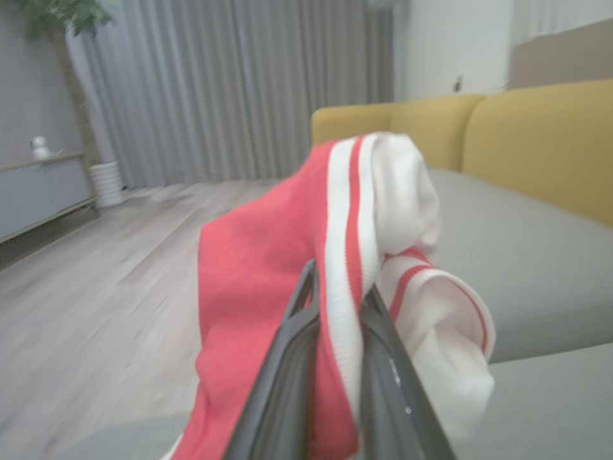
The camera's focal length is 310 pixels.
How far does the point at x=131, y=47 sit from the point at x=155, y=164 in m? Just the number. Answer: 1.12
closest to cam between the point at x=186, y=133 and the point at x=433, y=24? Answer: point at x=433, y=24
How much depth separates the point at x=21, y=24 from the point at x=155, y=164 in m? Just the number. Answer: 1.16
